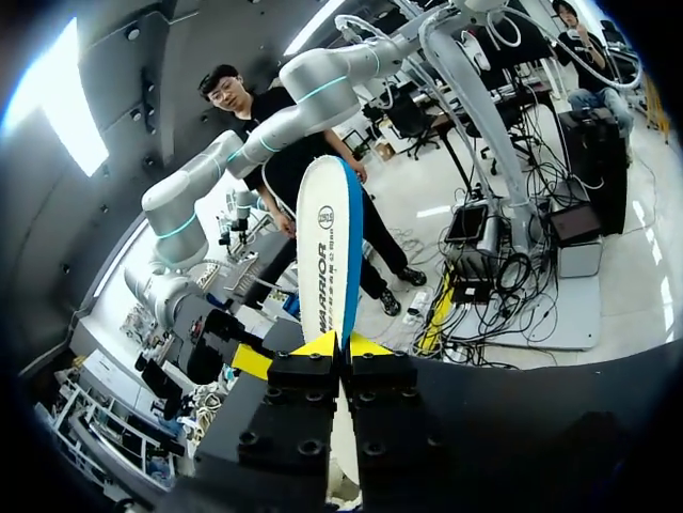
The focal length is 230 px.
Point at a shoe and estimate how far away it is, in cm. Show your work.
Location: (392, 307)
Opposite edges: (382, 293), (397, 314)
Size in the image = sqrt((397 - 382)^2 + (314 - 293)^2) = 26 px
Actual size: about 17.2 cm
Distance = focal length * actual size / size in the image = 230 * 17.2 / 26 = 152.2 cm
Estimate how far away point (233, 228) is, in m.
1.33
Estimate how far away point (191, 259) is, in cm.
35.0
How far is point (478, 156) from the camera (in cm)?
201.3
